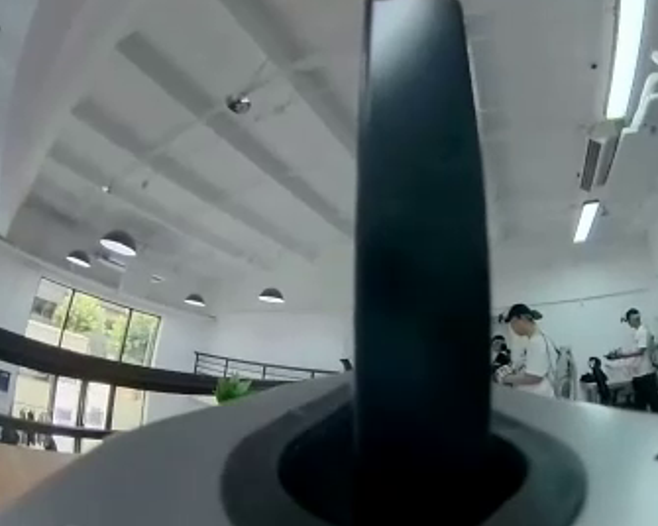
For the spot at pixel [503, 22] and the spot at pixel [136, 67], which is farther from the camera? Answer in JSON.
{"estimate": "spot at pixel [136, 67]"}
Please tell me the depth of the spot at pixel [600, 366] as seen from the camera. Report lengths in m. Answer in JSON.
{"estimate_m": 2.94}
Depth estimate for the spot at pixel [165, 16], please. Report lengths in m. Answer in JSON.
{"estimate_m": 2.20}
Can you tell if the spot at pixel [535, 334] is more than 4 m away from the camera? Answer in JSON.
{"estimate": false}
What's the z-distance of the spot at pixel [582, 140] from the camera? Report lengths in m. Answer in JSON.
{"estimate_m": 2.35}
